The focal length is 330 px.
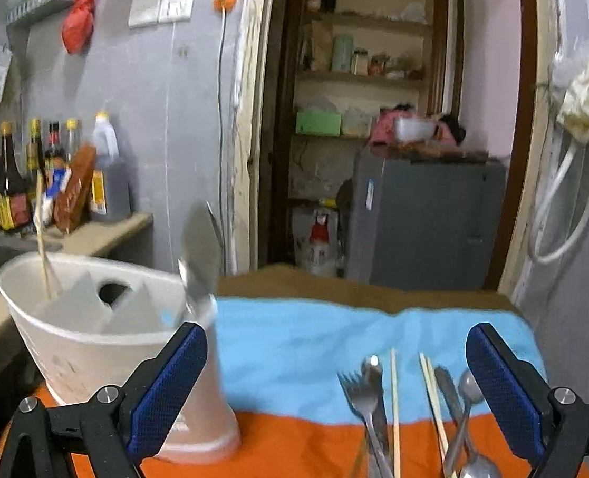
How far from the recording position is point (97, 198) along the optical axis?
63.7 centimetres

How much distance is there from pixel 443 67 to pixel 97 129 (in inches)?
70.55

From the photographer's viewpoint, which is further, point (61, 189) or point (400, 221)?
point (400, 221)

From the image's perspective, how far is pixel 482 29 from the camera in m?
1.126

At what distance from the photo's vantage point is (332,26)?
1.687 m

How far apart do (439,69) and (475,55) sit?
34.3cm

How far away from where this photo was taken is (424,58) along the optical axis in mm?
1676

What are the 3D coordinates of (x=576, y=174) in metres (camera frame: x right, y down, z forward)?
(0.697, -0.165, 0.571)

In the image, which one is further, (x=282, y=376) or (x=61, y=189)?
(x=61, y=189)

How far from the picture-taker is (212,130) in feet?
2.186

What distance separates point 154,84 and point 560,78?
913mm

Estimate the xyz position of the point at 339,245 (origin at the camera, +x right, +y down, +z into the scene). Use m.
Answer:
(0.244, 0.037, 1.736)

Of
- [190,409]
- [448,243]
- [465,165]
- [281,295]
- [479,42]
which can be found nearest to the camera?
[190,409]

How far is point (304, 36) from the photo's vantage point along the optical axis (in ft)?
5.439

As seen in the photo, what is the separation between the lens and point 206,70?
2.031 feet

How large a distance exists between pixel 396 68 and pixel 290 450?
2.013 metres

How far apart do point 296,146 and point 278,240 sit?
603 mm

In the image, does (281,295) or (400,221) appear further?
(400,221)

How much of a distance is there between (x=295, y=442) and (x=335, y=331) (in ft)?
0.453

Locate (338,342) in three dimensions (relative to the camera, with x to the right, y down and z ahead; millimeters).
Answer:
(44, 108, 323)

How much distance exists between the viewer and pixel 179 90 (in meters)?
0.639

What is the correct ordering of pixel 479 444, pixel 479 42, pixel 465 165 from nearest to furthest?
pixel 479 444
pixel 465 165
pixel 479 42

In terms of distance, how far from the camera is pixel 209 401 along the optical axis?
180mm
